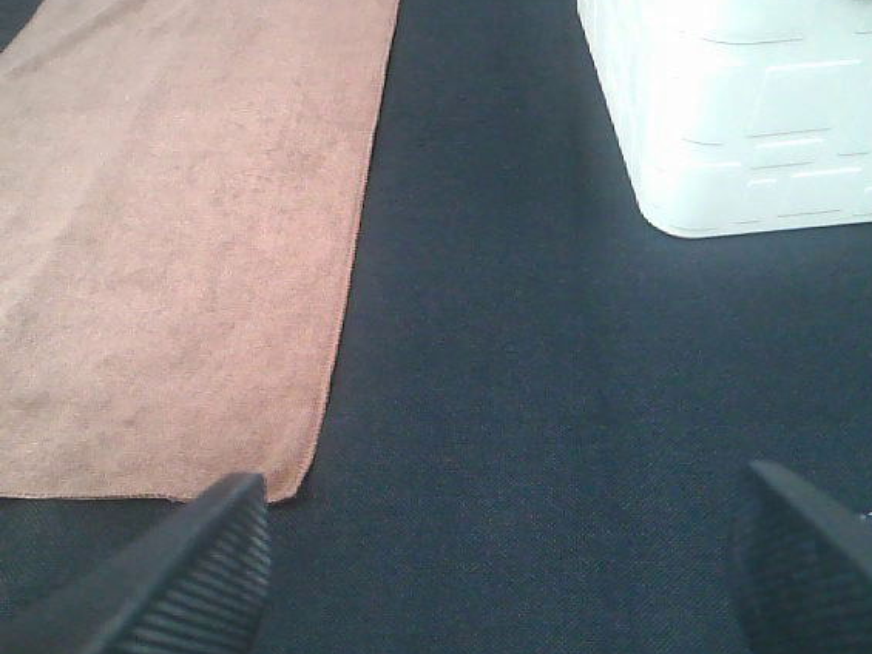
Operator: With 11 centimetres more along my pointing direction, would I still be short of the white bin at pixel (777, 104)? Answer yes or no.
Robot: Yes.
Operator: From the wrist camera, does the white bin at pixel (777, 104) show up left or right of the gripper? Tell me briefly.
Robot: Relative to the gripper, the white bin at pixel (777, 104) is on the right.
